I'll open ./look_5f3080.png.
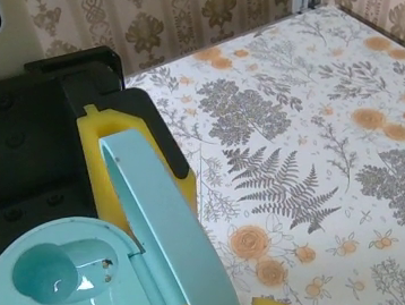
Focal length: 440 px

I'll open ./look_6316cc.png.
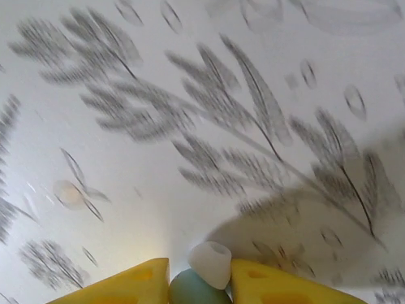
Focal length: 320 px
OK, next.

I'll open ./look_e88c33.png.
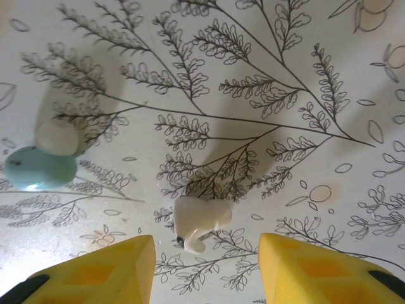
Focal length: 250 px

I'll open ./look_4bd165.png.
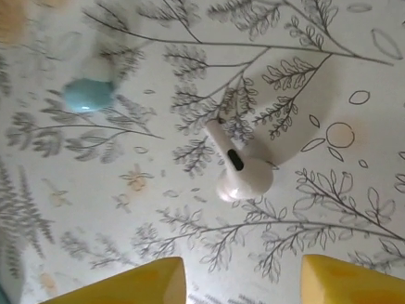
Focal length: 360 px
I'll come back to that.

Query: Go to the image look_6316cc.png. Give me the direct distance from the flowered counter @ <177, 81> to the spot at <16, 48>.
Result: 4.3 cm
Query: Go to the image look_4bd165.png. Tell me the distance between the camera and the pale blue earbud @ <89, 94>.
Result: 15.1 cm
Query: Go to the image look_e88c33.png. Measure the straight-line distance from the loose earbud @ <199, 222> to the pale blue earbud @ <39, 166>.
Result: 5.6 cm
